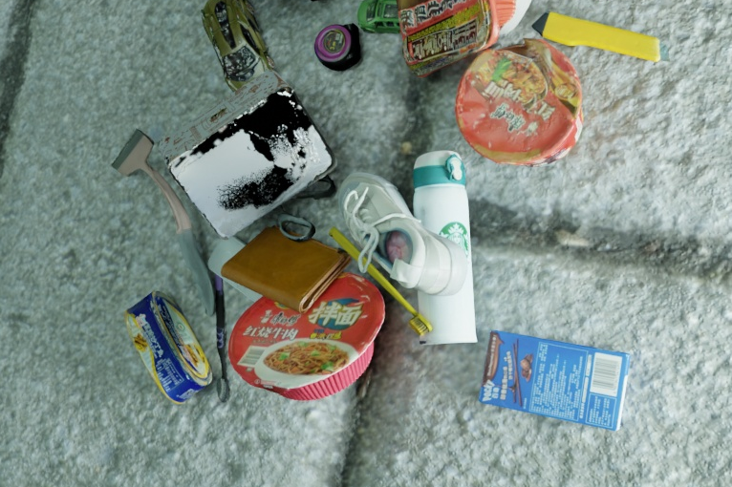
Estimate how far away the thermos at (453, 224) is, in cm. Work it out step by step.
Edge pixels: (437, 150), (448, 344)
True span across the view ≈ 22.6 cm
Apparent span = √((448 − 437)² + (344 − 150)²) = 194 px
Focal length ≈ 880 px
Distance = focal length × true span ÷ apparent span = 880 × 22.6 ÷ 194 = 102.5 cm
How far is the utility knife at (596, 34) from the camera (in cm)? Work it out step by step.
Edge pixels: (534, 22), (660, 52)
True span across the view ≈ 14.8 cm
Apparent span = √((660 − 534)² + (52 − 22)²) = 130 px
Distance = focal length × true span ÷ apparent span = 880 × 14.8 ÷ 130 = 100.2 cm
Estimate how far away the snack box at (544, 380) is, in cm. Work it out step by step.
Edge pixels: (484, 366), (624, 392)
True span across the view ≈ 16.0 cm
Apparent span = √((624 − 484)² + (392 − 366)²) = 142 px
Distance = focal length × true span ÷ apparent span = 880 × 16.0 ÷ 142 = 99.2 cm
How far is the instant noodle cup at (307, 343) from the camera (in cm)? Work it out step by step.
Edge pixels: (229, 336), (377, 336)
True span across the view ≈ 17.5 cm
Apparent span = 377 − 229 = 148 px
Distance = focal length × true span ÷ apparent span = 880 × 17.5 ÷ 148 = 104.1 cm
